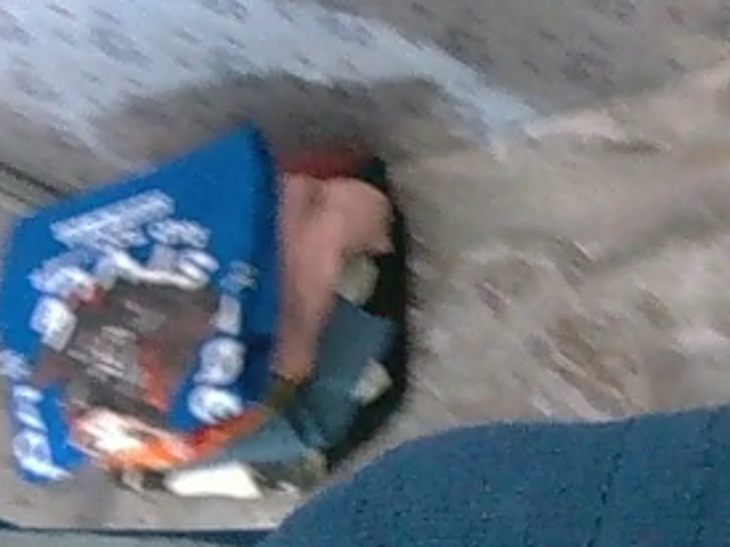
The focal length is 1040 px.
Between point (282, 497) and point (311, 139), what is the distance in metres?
0.287

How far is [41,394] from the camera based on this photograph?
2.618 ft

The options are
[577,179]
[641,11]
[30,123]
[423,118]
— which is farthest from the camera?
[30,123]

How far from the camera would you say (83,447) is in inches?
29.69

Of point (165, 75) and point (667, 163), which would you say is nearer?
point (667, 163)

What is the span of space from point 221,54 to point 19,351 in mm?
268

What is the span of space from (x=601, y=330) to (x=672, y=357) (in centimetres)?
5.9

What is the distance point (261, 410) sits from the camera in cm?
71.6

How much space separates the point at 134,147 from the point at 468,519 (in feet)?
2.942

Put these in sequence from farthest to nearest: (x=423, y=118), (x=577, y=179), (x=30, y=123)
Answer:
(x=30, y=123) > (x=423, y=118) > (x=577, y=179)

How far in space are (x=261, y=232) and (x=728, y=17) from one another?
349 millimetres

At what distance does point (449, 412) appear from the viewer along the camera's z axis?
728 mm

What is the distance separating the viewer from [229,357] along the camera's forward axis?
68.5 centimetres

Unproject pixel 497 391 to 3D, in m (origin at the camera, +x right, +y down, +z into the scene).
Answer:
(0.091, 0.080, 0.705)

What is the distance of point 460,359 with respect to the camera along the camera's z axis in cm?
74.1

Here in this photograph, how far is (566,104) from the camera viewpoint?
754 mm

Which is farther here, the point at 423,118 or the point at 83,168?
the point at 83,168

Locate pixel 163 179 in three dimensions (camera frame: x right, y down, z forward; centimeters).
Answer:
(-14.5, -7.0, 78.9)

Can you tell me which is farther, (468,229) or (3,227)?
(3,227)

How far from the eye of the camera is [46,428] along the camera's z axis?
0.788 m

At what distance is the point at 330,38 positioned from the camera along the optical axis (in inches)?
28.93

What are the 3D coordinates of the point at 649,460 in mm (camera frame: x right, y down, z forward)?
(22, 15, 80)

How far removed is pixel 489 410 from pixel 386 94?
0.827ft
